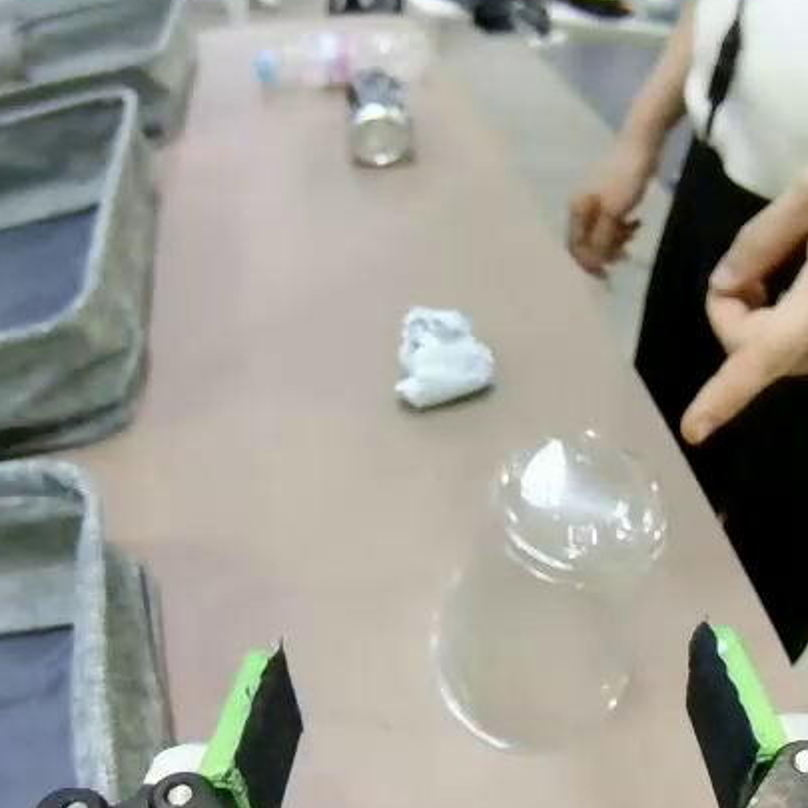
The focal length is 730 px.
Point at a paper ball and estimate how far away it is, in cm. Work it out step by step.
Position in the image: (443, 356)
Edge pixels: (442, 404), (452, 309)
Size in the image = sqrt((452 - 442)^2 + (404 - 309)^2) = 96 px
Physical size ≈ 5.1 cm
Depth = focal length * physical size / size in the image = 730 * 5.1 / 96 = 38.8 cm
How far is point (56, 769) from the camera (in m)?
0.237
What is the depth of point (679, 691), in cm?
29.5
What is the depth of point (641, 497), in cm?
22.4
